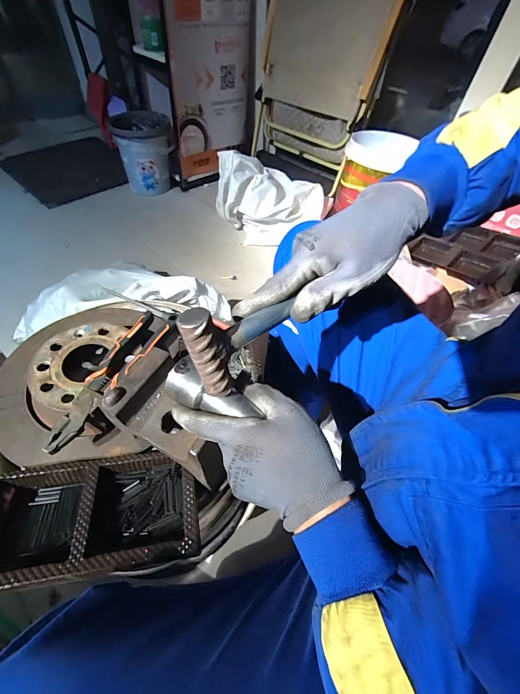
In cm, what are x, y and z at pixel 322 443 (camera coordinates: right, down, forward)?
(4.9, 7.8, 25.0)

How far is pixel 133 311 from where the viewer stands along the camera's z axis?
0.52 meters

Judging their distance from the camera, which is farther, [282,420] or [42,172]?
[42,172]

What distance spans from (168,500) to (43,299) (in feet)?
2.15

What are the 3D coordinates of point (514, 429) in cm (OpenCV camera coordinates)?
(14.3, 4.7, 18.2)

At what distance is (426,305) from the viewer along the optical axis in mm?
746

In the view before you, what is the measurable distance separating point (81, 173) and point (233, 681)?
1868 mm

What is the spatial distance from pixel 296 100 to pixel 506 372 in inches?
56.71

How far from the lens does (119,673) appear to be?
0.568ft

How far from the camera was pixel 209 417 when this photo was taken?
26.0 cm

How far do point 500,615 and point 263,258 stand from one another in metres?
1.14

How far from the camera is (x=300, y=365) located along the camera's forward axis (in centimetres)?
56.6

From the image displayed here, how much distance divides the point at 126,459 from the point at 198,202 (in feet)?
4.72

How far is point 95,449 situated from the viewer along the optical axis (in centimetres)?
37.0

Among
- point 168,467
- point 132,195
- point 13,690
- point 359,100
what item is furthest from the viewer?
point 132,195

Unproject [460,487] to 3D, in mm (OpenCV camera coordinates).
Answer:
(123, 87, 198)

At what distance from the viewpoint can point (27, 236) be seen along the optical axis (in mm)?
1112

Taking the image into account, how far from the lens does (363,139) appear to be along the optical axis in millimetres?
1149

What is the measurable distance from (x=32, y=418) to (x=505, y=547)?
18.33 inches

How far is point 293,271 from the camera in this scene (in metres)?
0.25

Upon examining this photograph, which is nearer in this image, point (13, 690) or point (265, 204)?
point (13, 690)

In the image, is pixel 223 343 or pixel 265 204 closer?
pixel 223 343

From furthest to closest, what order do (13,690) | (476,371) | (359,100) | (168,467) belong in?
(359,100) → (168,467) → (476,371) → (13,690)
